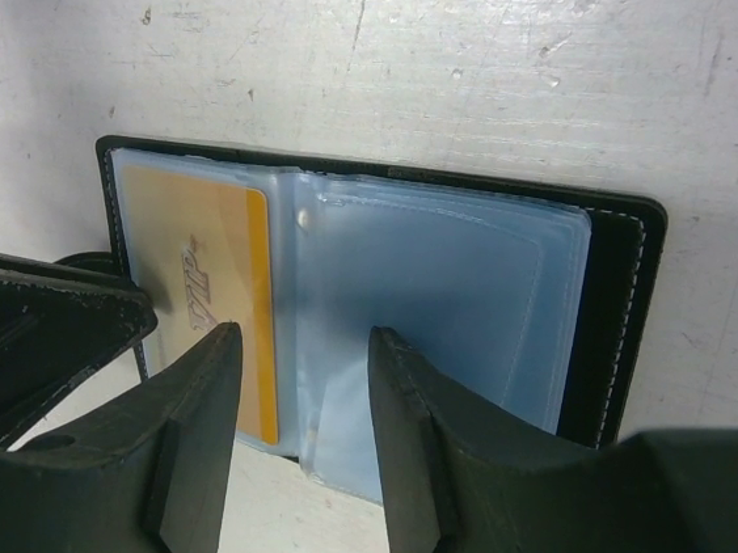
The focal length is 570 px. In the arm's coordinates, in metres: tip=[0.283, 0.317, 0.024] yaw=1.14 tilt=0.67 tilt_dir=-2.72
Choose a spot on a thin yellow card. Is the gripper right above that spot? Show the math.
Thin yellow card: pixel (194, 218)
Spot straight below the gripper: (321, 320)
Gap right in the picture: about -0.042 m
Gap up in the picture: about 0.022 m
Picture right, in the arm's axes = (cos(yaw), sin(yaw)) = (cos(1.14), sin(1.14)) = (0.418, 0.909)
Picture up, in the arm's axes = (-sin(yaw), cos(yaw)) = (-0.909, 0.418)
Move = gap right * picture right + gap up * picture up = -0.042 * (0.418, 0.909) + 0.022 * (-0.909, 0.418) = (-0.038, -0.029) m
Goal = tip + move = (0.283, 0.317) + (-0.038, -0.029) = (0.245, 0.288) m
Length of the move = sqrt((-0.038)^2 + (-0.029)^2) = 0.048 m
Lined up (within 0.02 m)? 0.048 >= 0.02, so no
